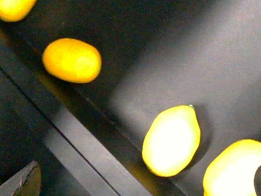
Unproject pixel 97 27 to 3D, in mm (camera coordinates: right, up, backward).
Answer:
(-46, 97, -367)

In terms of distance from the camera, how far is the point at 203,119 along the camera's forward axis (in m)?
0.30

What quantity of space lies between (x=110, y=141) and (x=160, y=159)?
0.06m

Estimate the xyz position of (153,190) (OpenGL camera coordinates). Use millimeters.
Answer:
(23, -94, -259)

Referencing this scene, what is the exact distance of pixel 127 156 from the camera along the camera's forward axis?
0.957 ft

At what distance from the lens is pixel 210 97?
0.30 meters

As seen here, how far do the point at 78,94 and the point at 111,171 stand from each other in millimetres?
135

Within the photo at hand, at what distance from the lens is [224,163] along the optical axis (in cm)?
24.7

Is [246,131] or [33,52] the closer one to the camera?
[246,131]

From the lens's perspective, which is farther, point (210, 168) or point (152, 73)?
point (152, 73)

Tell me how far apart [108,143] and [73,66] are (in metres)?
0.11

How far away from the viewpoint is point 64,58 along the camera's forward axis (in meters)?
0.33

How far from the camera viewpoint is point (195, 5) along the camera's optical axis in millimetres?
317

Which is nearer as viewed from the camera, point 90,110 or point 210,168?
point 210,168

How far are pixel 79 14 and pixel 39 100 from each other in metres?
0.14

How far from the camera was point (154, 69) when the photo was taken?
0.33 meters

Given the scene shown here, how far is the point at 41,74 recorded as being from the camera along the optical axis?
0.34 m

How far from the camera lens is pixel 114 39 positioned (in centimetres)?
35.5

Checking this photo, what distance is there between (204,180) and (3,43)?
0.30 m

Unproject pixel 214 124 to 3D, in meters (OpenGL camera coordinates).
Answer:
(0.095, -0.030, -0.295)

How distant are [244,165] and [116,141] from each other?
140 millimetres
